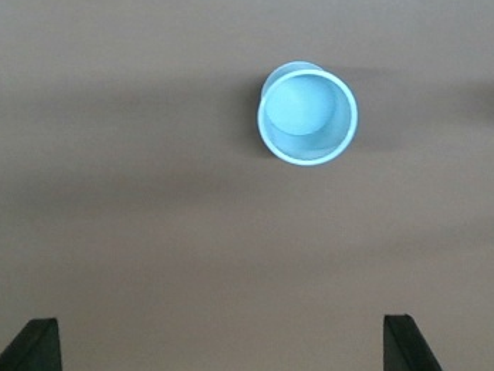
the blue cup horizontal side vs hand: Right.
TCP approach distance the blue cup: 17.2 inches.
